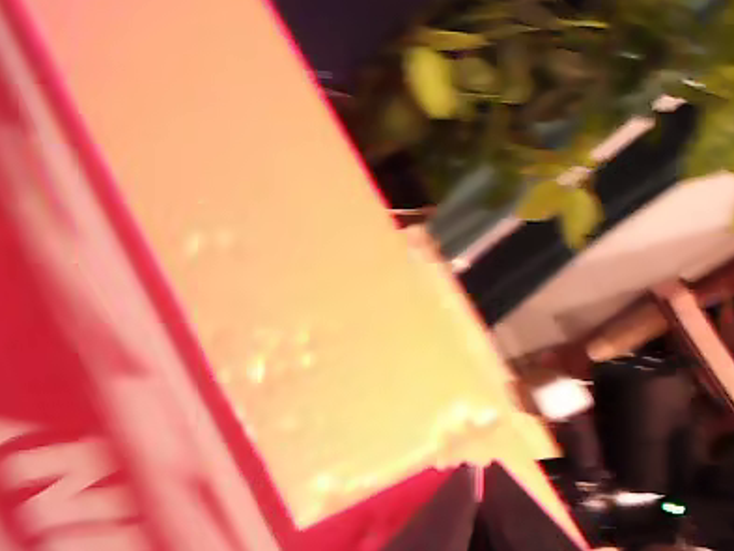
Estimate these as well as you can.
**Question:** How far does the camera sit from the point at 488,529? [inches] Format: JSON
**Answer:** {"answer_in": 4.3}

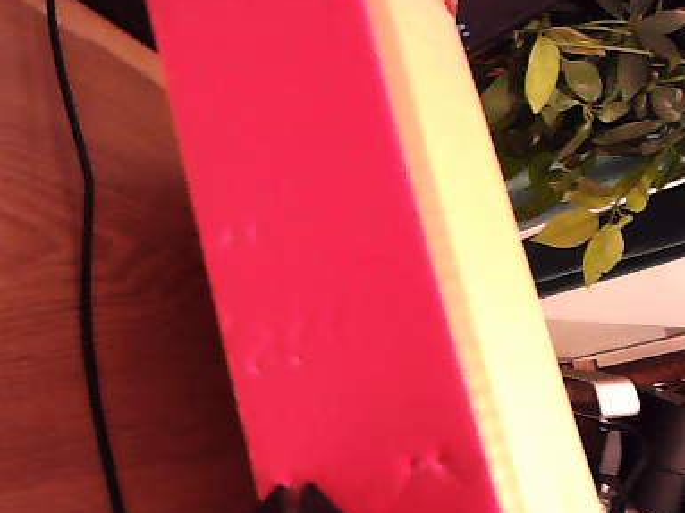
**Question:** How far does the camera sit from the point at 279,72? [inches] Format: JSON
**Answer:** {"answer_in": 5.7}

